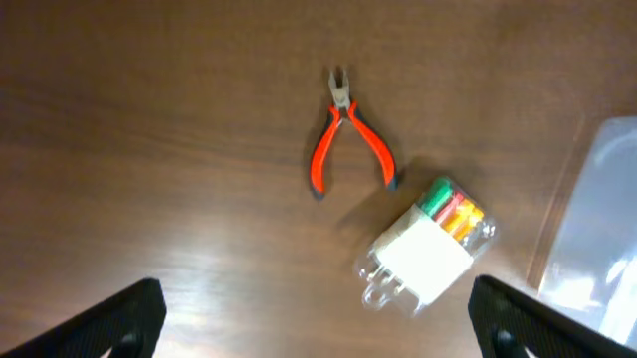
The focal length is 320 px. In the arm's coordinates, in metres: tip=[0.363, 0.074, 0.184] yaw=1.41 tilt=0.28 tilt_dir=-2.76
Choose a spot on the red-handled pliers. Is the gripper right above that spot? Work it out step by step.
Red-handled pliers: at (345, 105)
Spot straight below the gripper: (352, 170)
Offset right in the image ≈ -0.006 m
Offset up in the image ≈ 0.056 m
Image right, in the arm's axes = (cos(yaw), sin(yaw)) = (cos(1.41), sin(1.41)) = (0.160, 0.987)
Image up, in the arm's axes = (-sin(yaw), cos(yaw)) = (-0.987, 0.160)
Move = offset right · image right + offset up · image up = -0.006 · (0.160, 0.987) + 0.056 · (-0.987, 0.160) = (-0.056, 0.003) m
Target = tip + move = (0.363, 0.074) + (-0.056, 0.003) = (0.307, 0.077) m
Length of the move = √((-0.056)² + 0.003²) = 0.056 m
Lined up (within 0.02 m)? 0.056 ≥ 0.02, so no
